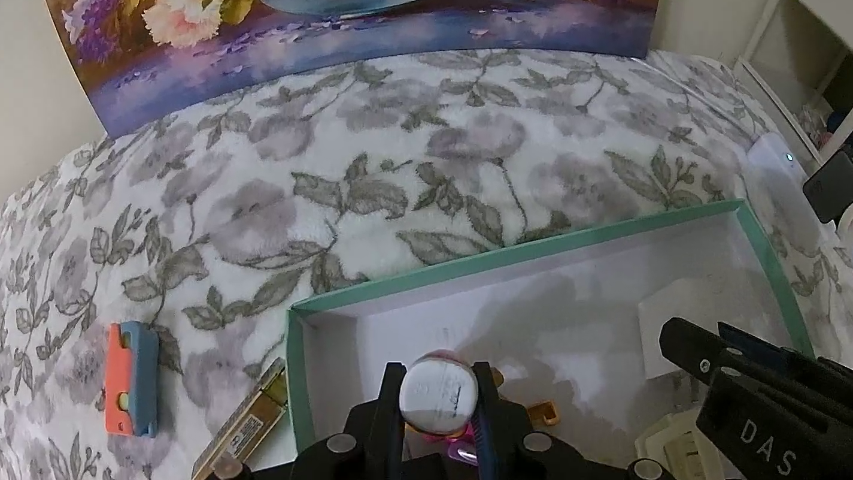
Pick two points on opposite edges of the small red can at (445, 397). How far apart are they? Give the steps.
True size ≈ 2.1 cm
Endpoints: (403, 380), (474, 409)
Size in pixels = sqrt((474 - 403)^2 + (409 - 380)^2) = 77 px
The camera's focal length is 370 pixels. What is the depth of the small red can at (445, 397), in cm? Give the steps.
Depth = focal length * true size / size in pixels = 370 * 2.1 / 77 = 10.1 cm
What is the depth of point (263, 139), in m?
0.245
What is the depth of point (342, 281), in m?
0.195
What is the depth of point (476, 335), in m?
0.179
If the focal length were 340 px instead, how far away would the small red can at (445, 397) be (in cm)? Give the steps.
Depth = focal length * true size / size in pixels = 340 * 2.1 / 77 = 9.3 cm
